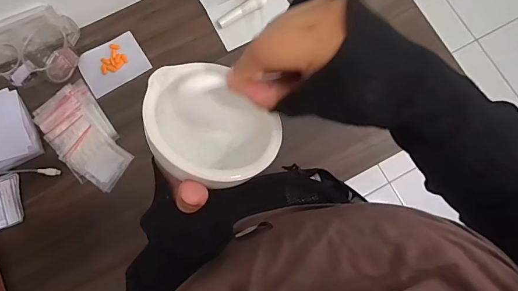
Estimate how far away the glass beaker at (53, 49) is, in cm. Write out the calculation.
Opposite edges: (51, 23), (51, 82)
Real size ≈ 9.7 cm
Apparent size = 82 - 23 = 59 px
Focal length ≈ 370 px
Depth = focal length * real size / apparent size = 370 * 9.7 / 59 = 60.8 cm
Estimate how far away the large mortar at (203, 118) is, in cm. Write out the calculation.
Opposite edges: (143, 125), (282, 125)
Real size ≈ 10.7 cm
Apparent size = 282 - 143 = 139 px
Depth = focal length * real size / apparent size = 370 * 10.7 / 139 = 28.5 cm
